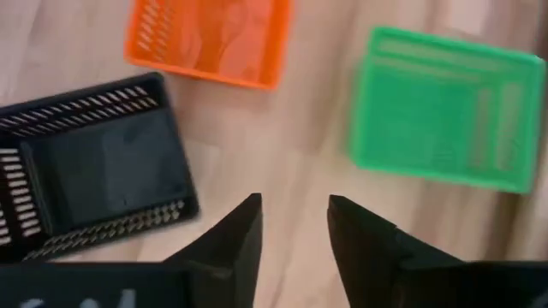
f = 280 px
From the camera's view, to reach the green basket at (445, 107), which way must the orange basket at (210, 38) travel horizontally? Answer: Right
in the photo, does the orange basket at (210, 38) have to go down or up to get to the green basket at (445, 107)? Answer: Down
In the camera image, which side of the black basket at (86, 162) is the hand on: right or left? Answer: Right
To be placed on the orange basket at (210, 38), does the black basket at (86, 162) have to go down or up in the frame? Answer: Up
